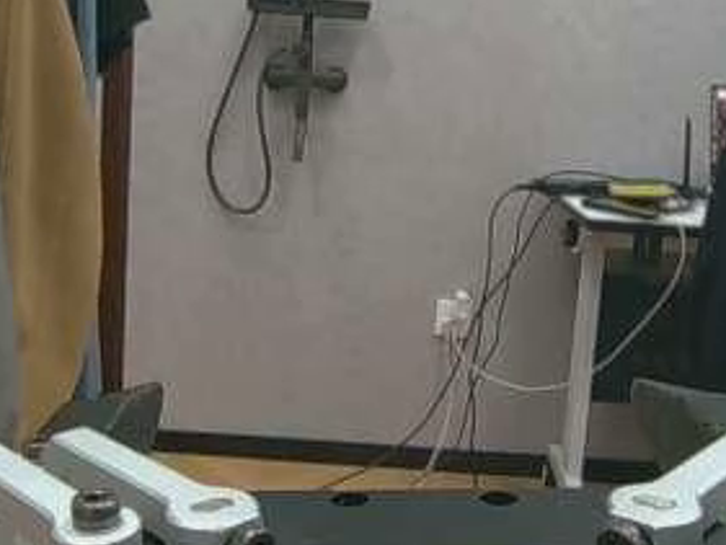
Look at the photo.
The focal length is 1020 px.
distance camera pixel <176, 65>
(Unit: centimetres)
238.4cm
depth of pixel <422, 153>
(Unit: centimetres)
243.4cm
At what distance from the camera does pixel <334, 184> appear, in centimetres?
245.0cm
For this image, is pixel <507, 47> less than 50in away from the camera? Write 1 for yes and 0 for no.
0
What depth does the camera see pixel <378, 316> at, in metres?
2.521m
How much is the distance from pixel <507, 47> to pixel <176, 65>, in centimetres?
78.5cm
